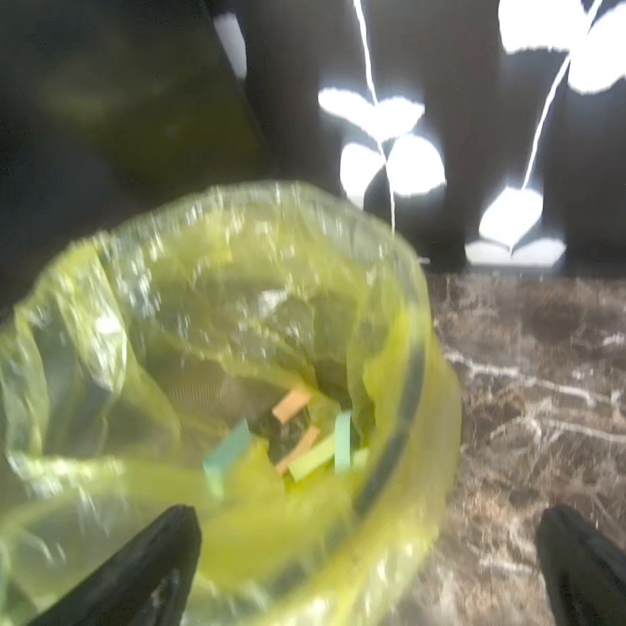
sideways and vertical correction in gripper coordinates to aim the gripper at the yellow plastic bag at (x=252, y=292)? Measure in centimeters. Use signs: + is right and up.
(-9.9, -2.6)
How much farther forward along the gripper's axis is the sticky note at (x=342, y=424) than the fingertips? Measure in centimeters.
22.4
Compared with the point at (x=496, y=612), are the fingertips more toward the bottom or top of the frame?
top
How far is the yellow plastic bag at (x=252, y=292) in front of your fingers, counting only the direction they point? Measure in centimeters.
21.9
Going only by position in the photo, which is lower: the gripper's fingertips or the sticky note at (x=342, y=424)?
the gripper's fingertips
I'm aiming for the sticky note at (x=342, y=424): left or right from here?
left
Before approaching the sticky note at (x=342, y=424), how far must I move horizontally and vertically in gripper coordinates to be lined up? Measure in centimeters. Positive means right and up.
(-2.4, -16.9)
